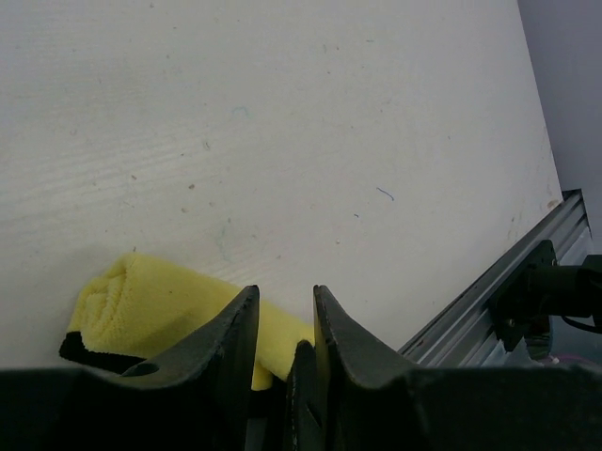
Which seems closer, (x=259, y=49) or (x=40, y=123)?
(x=40, y=123)

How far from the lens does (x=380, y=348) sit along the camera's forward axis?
0.084 metres

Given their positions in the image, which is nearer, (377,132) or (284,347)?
(284,347)

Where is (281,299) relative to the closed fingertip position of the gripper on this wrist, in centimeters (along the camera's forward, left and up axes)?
(10.7, 1.0, -2.5)

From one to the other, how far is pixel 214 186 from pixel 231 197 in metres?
0.013

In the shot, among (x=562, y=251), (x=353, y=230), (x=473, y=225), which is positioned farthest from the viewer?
(x=562, y=251)

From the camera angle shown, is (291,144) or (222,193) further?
(291,144)

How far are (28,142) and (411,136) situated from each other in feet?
1.016

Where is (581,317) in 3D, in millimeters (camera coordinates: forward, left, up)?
(420, -318, -103)

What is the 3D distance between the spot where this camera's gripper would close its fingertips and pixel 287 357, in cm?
8.5

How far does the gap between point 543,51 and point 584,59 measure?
0.203ft

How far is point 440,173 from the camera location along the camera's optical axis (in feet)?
1.284

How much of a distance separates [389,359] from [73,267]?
17.1 cm

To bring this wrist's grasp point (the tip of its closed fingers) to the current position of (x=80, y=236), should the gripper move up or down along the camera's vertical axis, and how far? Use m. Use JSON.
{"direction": "up", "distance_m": 0.020}

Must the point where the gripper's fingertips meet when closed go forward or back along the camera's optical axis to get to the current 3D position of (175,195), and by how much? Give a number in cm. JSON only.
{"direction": "forward", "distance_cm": 6.8}

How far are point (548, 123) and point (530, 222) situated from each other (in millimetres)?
232

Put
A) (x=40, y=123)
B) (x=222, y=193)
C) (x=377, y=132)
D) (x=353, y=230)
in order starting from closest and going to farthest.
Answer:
1. (x=40, y=123)
2. (x=222, y=193)
3. (x=353, y=230)
4. (x=377, y=132)

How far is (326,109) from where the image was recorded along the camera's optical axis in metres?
0.298

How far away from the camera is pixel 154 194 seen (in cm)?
20.9

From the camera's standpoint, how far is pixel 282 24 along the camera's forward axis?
277 mm

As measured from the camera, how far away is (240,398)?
98 millimetres

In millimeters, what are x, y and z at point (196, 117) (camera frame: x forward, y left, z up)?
(228, 69, 69)

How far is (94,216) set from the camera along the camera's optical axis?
7.44 inches

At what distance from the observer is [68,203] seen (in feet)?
0.599

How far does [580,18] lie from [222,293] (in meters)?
0.699

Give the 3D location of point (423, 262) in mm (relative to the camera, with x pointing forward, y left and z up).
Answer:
(360, -114, -33)

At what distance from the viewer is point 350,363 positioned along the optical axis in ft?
0.242
